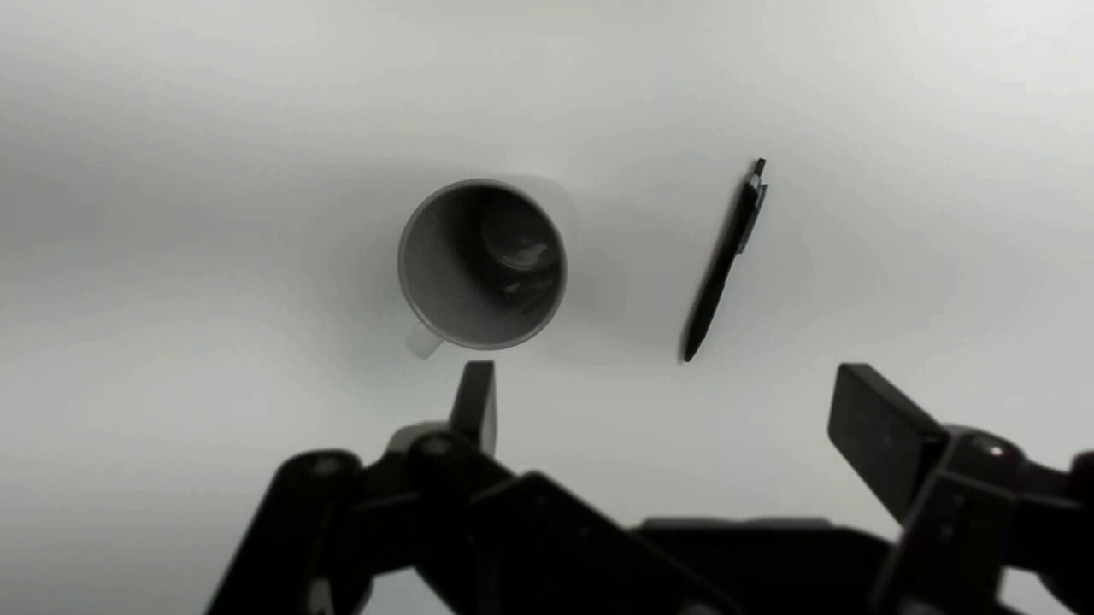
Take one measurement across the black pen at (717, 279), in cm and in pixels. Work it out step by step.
True span ≈ 14.0 cm
Edges: (684, 360), (765, 163)
Span in the image = √((765 − 684)² + (360 − 163)²) = 213 px
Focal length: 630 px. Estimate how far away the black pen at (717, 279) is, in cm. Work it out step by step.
Distance from the camera = focal length × true span / span in the image = 630 × 14.0 / 213 = 41.4 cm
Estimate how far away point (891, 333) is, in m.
0.414
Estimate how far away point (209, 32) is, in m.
0.415
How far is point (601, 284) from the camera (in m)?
0.430
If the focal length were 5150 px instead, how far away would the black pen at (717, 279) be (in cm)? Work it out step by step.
Distance from the camera = focal length × true span / span in the image = 5150 × 14.0 / 213 = 338.5 cm
